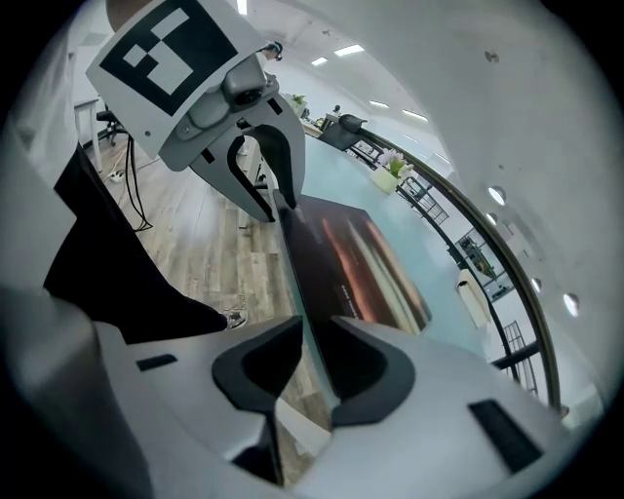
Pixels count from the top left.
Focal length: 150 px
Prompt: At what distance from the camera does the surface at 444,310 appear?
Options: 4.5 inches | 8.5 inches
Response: 8.5 inches

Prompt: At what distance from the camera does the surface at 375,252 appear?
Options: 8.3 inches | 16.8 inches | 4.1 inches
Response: 8.3 inches

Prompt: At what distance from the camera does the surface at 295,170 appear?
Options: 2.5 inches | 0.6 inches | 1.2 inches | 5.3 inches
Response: 5.3 inches

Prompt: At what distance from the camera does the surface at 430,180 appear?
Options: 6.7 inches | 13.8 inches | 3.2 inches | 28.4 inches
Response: 28.4 inches

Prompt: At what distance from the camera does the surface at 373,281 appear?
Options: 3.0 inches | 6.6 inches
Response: 6.6 inches

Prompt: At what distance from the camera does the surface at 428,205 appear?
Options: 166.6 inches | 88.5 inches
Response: 166.6 inches

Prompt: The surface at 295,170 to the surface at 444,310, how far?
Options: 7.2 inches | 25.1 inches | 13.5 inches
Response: 13.5 inches

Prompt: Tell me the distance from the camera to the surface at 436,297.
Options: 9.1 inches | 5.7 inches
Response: 9.1 inches

